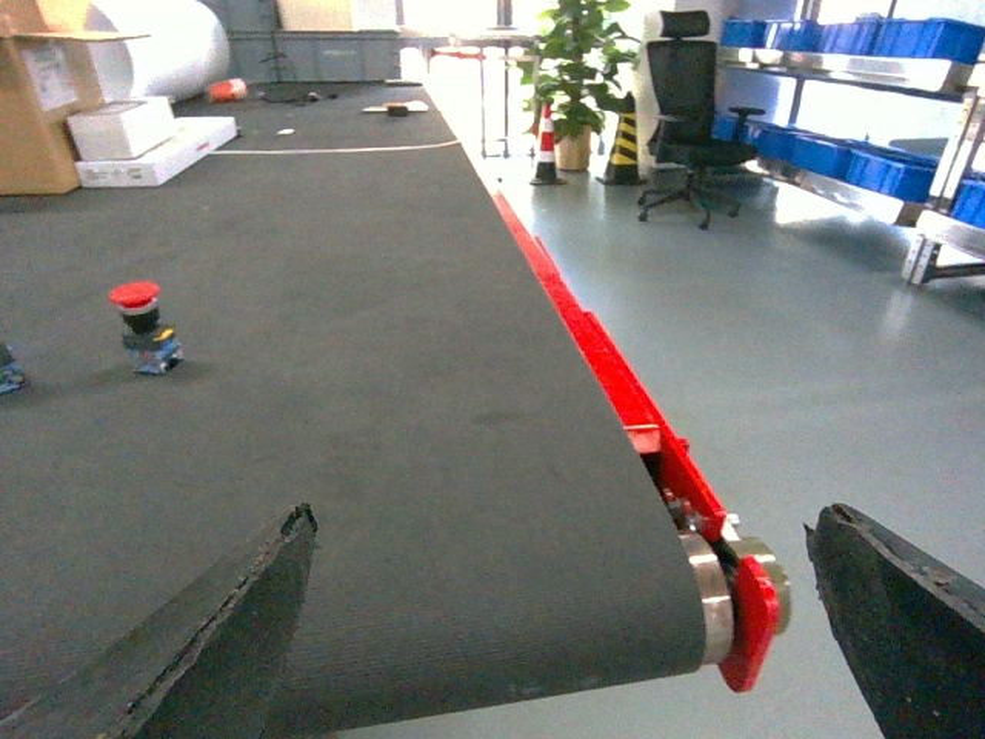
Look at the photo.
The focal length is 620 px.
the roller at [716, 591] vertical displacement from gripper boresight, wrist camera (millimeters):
down 236
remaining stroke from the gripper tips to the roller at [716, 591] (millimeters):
193
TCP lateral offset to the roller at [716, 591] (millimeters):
right 121
